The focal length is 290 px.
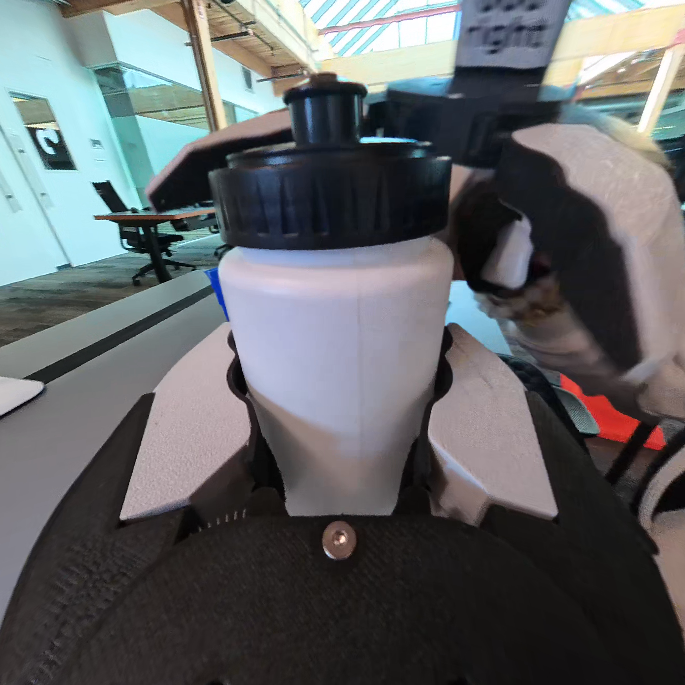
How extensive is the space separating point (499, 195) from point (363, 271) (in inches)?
2.42

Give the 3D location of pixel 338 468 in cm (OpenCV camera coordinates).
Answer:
(-0.1, 3.9, 8.8)

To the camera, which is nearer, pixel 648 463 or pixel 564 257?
pixel 564 257

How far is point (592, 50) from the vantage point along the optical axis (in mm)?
4582

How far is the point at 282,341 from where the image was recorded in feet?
0.229

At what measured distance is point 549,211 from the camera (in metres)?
0.067

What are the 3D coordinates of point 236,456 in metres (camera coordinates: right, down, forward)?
(-0.025, 0.027, 0.068)

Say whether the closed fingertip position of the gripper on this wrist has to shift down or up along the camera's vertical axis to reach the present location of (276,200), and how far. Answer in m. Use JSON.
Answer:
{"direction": "up", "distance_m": 0.019}

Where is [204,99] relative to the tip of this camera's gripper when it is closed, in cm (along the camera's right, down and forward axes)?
(-180.4, -318.5, 362.7)

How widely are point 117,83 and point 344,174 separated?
635.1cm

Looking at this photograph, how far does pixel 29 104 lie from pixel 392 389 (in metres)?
5.883

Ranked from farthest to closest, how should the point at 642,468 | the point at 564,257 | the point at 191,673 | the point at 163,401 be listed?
the point at 642,468
the point at 163,401
the point at 564,257
the point at 191,673

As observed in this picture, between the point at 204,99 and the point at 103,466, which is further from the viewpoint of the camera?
the point at 204,99

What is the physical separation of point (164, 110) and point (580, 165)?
6.585m

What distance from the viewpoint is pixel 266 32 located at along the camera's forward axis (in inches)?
191.88

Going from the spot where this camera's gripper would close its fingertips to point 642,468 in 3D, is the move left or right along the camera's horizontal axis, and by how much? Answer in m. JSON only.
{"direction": "right", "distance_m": 1.028}

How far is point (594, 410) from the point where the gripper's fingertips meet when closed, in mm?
1353

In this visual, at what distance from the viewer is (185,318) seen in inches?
20.62

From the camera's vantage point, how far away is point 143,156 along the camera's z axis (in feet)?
14.875

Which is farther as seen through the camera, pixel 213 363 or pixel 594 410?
pixel 594 410

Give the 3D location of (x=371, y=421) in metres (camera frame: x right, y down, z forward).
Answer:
(0.008, 0.022, 0.081)

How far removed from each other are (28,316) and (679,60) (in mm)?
9197

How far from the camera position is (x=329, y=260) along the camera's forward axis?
62 millimetres

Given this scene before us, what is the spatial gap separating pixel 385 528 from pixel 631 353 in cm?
4.9

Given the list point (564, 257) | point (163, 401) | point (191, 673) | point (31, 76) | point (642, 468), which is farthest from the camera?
point (31, 76)

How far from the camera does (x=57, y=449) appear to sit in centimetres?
26.5

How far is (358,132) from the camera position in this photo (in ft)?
0.218
